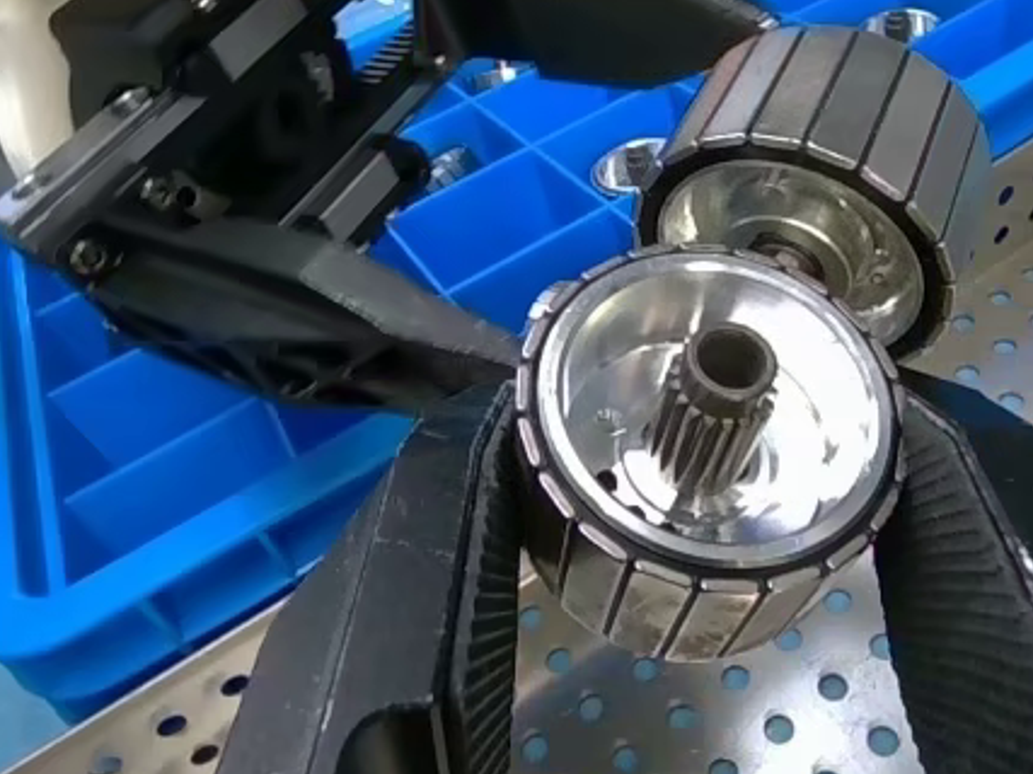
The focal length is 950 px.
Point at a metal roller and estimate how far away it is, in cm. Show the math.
Location: (826, 151)
Edges: (691, 107), (977, 233)
Span in the image = sqrt((977 - 691)^2 + (233 - 107)^2) = 313 px
Physical span ≈ 3.6 cm
Depth = focal length * physical span / span in the image = 950 * 3.6 / 313 = 10.9 cm
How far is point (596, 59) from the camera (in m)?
0.163
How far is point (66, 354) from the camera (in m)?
0.304
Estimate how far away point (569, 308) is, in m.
0.088
